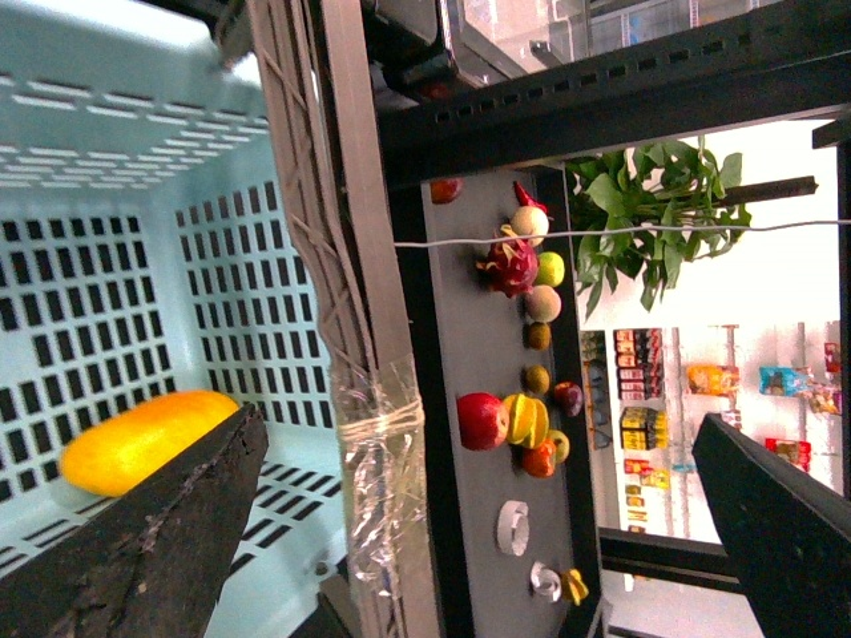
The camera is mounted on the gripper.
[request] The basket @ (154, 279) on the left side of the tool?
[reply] Yep
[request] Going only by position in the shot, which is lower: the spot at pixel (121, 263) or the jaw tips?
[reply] The jaw tips
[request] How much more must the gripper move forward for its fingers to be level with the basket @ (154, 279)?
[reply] 29.9 cm
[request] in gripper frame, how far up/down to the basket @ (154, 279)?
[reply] Down 10.9 cm
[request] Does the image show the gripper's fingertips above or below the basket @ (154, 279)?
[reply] Below
